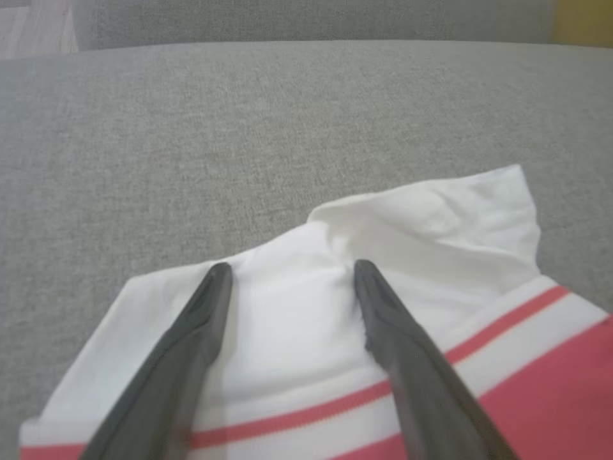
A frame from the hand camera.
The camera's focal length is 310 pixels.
closer to camera: the spot at (325,245) or the spot at (596,56)? Reply in plain English. The spot at (325,245) is closer.
Is the separation between the spot at (154,390) and the camera under 3.1 inches? Return a boolean. true
Who's farther from the camera here, the spot at (203,352) or the spot at (149,260)? Reply in plain English. My answer is the spot at (149,260).
Distance of the spot at (481,21) from the lens, in inches? Reply in plain English. Somewhere near 13.9 inches.
Now find how far the spot at (288,72) is from the spot at (596,56). [inches] Reply in plain English. About 8.7 inches, straight-line.
